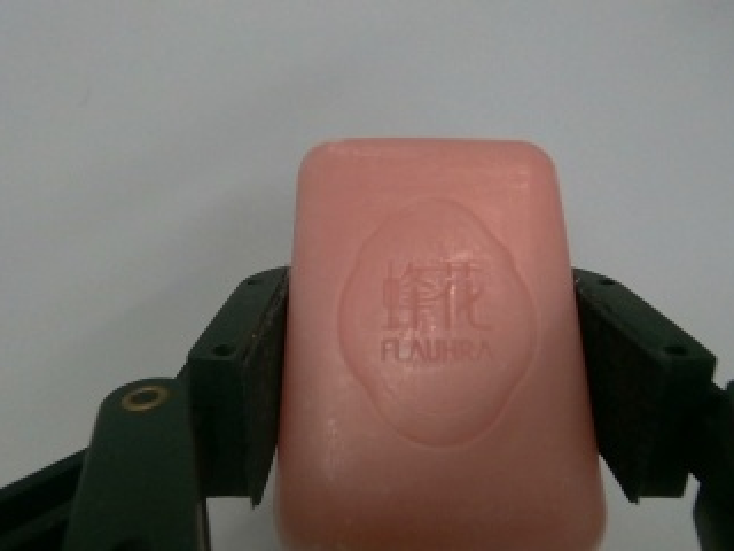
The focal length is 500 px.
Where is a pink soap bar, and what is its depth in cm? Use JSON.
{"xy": [436, 453], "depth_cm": 7.4}
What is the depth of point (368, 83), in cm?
17.3
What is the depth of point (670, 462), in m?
0.07
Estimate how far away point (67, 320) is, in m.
0.13
